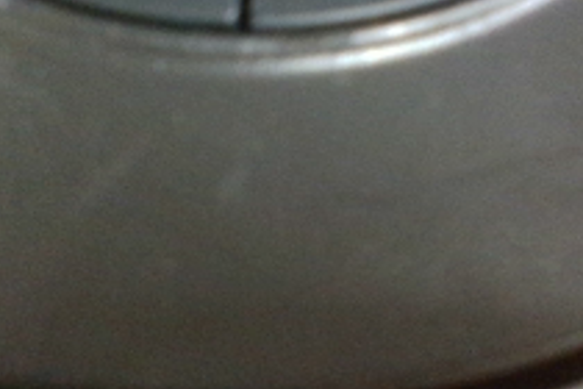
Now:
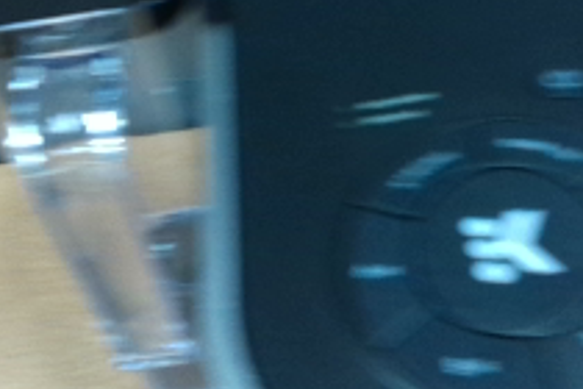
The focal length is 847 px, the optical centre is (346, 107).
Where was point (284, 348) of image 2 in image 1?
out of view
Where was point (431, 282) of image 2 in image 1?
out of view
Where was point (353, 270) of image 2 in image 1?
out of view
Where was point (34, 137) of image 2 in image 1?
out of view
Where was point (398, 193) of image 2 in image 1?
out of view
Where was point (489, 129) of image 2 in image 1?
out of view
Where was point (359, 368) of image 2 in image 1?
out of view
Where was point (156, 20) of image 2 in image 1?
out of view
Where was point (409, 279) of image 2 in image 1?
out of view
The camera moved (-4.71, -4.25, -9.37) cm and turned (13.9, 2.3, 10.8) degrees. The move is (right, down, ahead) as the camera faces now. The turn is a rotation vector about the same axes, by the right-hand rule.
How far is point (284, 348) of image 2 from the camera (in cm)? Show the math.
Match in image 1: out of view, so can't triangulate
Depth by eye ≈ 15.5 cm
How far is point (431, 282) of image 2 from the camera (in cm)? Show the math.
Match in image 1: out of view, so can't triangulate
Depth by eye ≈ 16.3 cm
